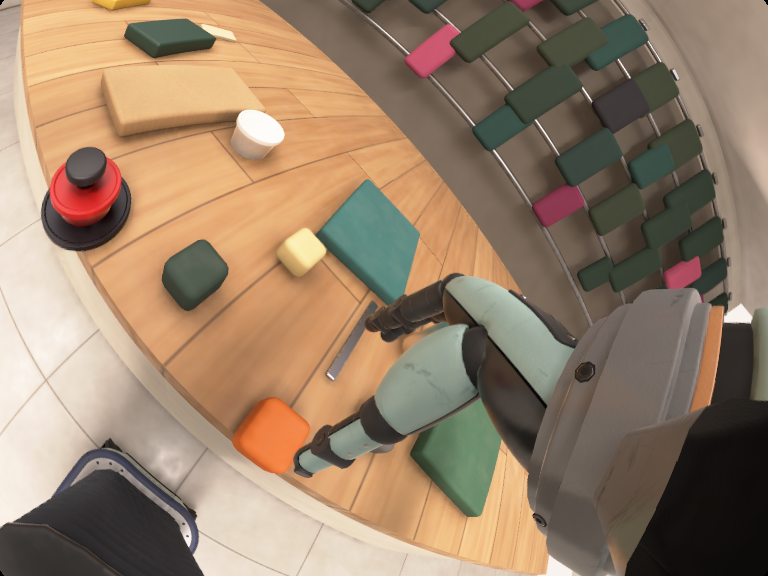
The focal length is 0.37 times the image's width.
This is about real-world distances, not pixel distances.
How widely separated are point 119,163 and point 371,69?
208.4 cm

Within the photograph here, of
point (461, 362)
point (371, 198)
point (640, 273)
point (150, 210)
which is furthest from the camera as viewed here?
point (640, 273)

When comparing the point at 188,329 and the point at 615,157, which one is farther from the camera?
the point at 615,157

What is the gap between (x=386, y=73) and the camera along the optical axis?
1703 mm

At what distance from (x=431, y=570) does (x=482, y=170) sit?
269.8 cm

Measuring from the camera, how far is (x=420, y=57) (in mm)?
1380

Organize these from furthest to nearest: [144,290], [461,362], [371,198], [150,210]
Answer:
[371,198]
[150,210]
[144,290]
[461,362]

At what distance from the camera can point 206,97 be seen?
371 mm

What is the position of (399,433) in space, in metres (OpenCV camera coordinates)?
(0.005, 0.047, 0.084)

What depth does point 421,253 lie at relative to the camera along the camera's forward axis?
0.750 metres

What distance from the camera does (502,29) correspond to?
110.4 cm

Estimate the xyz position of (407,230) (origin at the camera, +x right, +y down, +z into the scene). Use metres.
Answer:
(0.057, -0.139, 0.683)

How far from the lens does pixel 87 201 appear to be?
0.575 ft

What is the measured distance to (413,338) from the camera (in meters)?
0.492

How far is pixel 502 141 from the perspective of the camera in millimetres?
1529

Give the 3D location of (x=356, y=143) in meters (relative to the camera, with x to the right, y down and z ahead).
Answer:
(-0.083, -0.437, 0.793)

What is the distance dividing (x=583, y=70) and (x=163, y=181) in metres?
2.327

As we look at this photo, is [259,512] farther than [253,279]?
Yes

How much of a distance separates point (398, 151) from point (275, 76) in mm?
550

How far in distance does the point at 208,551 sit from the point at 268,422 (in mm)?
1013

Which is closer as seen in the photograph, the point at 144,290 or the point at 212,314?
the point at 144,290

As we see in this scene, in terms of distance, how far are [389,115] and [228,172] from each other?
1.874 meters

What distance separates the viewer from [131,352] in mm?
504
